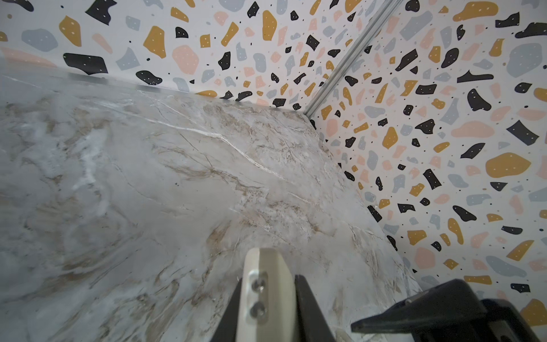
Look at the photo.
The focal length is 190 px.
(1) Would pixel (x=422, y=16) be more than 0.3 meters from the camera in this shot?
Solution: Yes
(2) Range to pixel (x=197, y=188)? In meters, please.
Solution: 0.341 meters
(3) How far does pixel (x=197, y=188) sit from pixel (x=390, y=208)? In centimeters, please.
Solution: 60.3 centimeters
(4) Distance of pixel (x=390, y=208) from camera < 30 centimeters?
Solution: No
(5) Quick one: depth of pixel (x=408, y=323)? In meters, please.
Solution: 0.122 meters
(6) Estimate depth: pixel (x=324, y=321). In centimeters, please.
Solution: 6.4 centimeters
